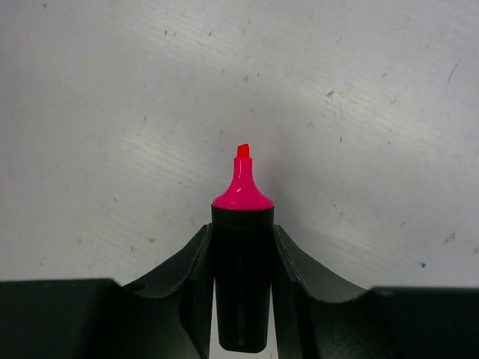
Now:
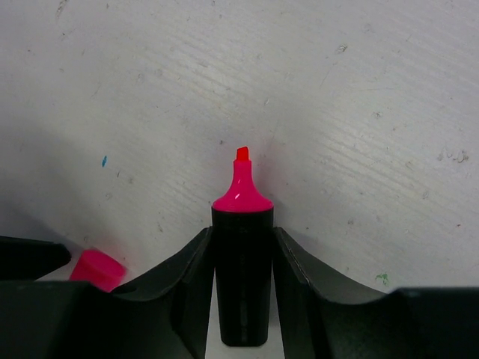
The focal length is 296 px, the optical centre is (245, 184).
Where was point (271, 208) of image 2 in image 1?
moved
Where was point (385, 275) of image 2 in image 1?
out of view
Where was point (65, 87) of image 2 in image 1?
out of view
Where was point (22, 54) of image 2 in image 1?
out of view
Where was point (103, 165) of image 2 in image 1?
out of view
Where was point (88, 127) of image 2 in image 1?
out of view
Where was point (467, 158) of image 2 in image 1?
out of view
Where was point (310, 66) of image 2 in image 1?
out of view
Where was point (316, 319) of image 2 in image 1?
on the gripper
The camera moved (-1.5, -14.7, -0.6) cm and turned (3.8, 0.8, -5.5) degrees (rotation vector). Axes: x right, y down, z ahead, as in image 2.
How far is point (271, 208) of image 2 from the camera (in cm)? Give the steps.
Match in image 1: it moved, so can't triangulate
Depth ≈ 12.8 cm
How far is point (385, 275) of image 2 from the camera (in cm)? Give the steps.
Match in image 1: out of view, so can't triangulate
Depth ≈ 14.7 cm
